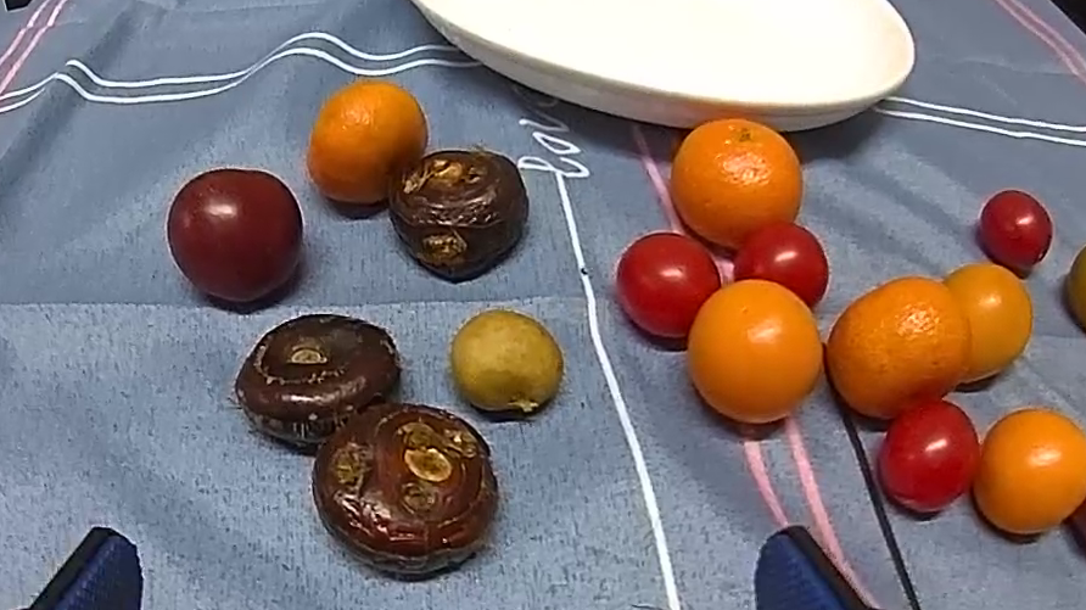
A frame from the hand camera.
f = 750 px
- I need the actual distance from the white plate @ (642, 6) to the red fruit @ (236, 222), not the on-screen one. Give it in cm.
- Roughly 25.4 cm.
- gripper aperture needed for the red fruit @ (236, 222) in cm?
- About 4.0 cm, judging by the image.
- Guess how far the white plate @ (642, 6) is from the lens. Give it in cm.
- Its depth is about 35.0 cm.
